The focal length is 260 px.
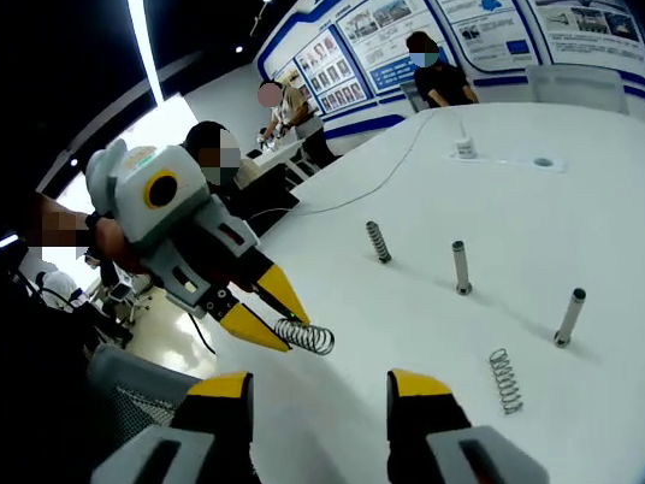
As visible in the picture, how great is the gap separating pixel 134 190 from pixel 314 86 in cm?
387.9

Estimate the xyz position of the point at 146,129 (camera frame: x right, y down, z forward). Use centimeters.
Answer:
(-307.7, -202.9, 334.6)

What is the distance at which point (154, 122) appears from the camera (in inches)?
133.92

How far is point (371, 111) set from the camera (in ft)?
9.212

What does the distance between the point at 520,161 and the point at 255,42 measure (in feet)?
15.860

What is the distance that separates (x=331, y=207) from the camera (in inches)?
21.69

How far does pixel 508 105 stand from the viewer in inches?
25.44

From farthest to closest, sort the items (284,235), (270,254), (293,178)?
1. (293,178)
2. (284,235)
3. (270,254)

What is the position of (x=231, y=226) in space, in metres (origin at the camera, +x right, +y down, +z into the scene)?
(-0.070, -0.012, 0.187)

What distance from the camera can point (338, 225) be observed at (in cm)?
46.5

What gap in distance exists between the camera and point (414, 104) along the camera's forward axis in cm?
171.2

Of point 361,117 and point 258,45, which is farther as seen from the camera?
point 258,45

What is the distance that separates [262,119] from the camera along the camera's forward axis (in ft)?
14.431

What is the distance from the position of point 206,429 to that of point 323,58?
11.948 ft

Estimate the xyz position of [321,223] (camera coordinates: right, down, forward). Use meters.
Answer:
(-0.001, -0.037, 0.508)

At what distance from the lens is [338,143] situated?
378.2 cm

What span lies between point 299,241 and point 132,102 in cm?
484.8

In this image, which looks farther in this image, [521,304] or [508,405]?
[521,304]

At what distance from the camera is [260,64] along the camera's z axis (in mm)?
3881

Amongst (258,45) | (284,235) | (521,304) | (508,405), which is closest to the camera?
(508,405)

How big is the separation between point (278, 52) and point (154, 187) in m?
4.431

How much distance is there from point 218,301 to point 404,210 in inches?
13.01

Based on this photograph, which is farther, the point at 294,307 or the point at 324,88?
the point at 324,88
